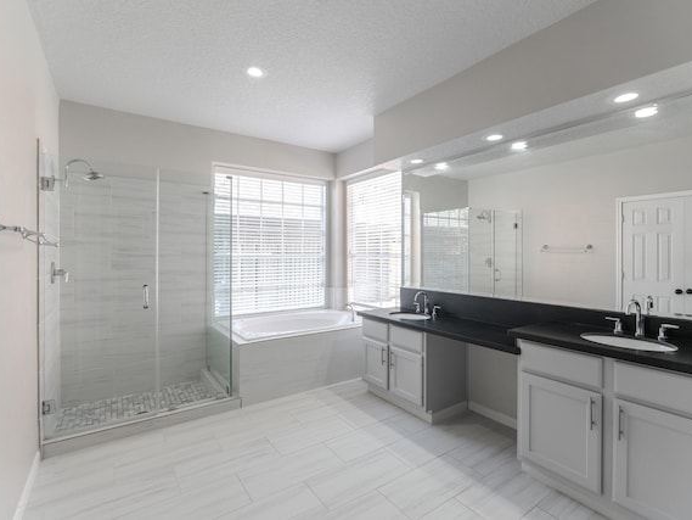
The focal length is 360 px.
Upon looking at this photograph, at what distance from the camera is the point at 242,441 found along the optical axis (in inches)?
106

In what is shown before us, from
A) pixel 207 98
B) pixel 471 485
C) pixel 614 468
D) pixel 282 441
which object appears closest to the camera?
pixel 614 468

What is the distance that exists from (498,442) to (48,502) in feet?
9.29

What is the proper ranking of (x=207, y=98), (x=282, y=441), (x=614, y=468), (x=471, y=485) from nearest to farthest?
1. (x=614, y=468)
2. (x=471, y=485)
3. (x=282, y=441)
4. (x=207, y=98)

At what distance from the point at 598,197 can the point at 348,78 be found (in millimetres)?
1957

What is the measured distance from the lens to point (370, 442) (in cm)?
264

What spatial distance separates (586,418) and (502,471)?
680 millimetres

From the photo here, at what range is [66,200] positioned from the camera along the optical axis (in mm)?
3079

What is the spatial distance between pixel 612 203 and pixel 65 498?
3.66 m

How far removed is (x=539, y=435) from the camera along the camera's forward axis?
6.91ft

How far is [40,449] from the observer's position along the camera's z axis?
2.53 m

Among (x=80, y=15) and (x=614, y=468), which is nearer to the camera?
(x=614, y=468)

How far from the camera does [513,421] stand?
283cm

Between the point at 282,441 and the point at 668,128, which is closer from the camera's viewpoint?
the point at 668,128

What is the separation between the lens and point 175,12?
2.08 metres

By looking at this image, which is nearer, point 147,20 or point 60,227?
point 147,20

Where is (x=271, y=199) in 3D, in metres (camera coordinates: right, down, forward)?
(-0.93, -0.77, 4.58)

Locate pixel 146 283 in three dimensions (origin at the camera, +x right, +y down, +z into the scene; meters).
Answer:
(-1.88, 0.22, 3.46)

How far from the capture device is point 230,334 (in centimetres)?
353

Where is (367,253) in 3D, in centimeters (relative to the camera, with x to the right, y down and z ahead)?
(29, -8, 469)

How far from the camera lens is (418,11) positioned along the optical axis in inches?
80.1

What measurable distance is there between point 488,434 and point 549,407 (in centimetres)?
83

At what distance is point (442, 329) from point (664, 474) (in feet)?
4.67
